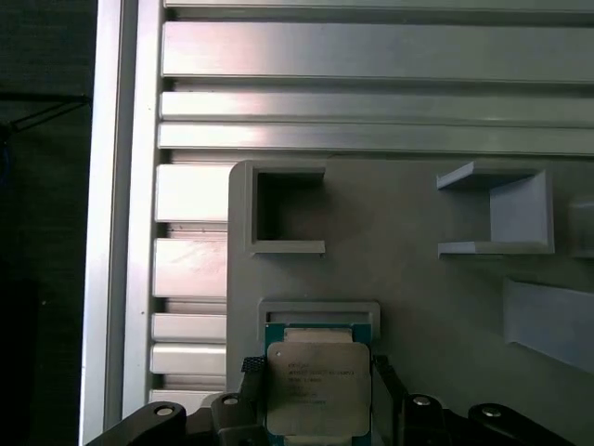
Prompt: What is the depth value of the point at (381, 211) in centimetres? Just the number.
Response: 19.0

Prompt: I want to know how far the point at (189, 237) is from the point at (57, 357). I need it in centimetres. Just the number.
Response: 108.0

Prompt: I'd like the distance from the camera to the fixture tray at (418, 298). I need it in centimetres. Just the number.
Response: 18.7

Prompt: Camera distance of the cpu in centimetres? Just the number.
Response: 15.0

